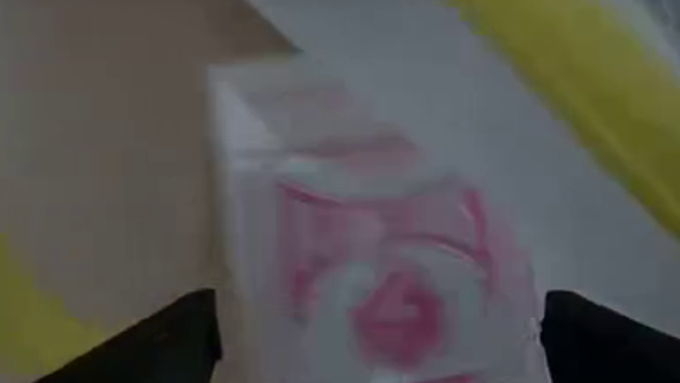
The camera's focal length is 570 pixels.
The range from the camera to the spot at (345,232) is 0.138 m.
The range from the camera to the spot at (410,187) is 0.141 m.
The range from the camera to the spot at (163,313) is 0.090 m.
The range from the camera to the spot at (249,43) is 0.139 m.
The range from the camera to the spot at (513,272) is 0.142 m.
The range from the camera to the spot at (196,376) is 0.088 m.
